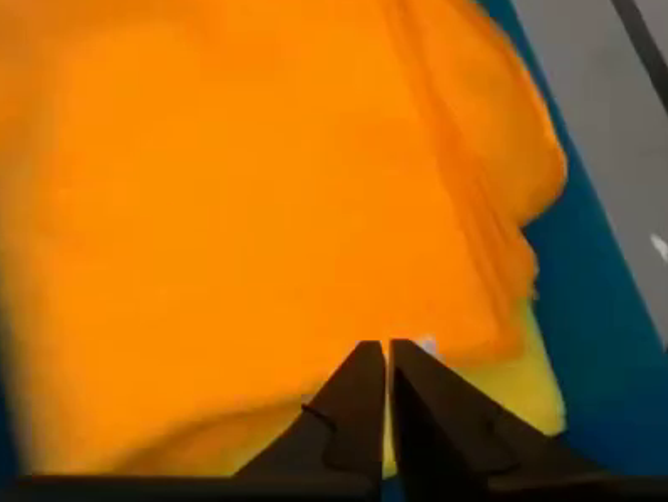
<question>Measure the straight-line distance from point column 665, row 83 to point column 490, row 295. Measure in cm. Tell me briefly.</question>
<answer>approx 161.3 centimetres</answer>
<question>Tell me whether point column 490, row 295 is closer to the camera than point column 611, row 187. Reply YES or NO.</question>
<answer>YES</answer>
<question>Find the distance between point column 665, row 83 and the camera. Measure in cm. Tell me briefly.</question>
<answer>Roughly 146.2 centimetres.</answer>
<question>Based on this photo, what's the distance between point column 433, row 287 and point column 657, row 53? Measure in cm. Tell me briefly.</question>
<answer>Around 166.7 centimetres.</answer>
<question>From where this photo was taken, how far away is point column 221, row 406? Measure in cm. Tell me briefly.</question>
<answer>Its depth is about 13.8 centimetres.</answer>
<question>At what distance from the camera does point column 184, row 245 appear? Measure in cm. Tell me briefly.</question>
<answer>Around 15.4 centimetres.</answer>
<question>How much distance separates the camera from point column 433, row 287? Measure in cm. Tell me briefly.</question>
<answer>16.1 centimetres from the camera.</answer>
